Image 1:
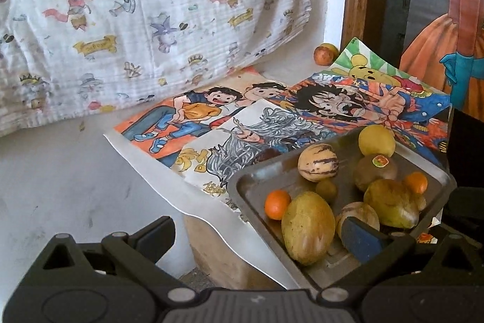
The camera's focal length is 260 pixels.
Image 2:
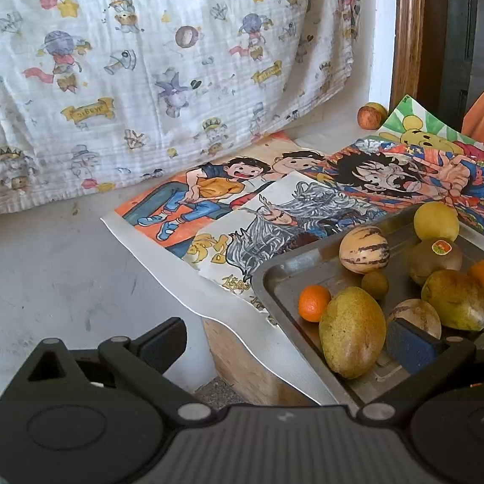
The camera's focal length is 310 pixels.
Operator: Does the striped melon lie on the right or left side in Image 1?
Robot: Right.
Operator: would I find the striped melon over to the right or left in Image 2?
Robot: Right.
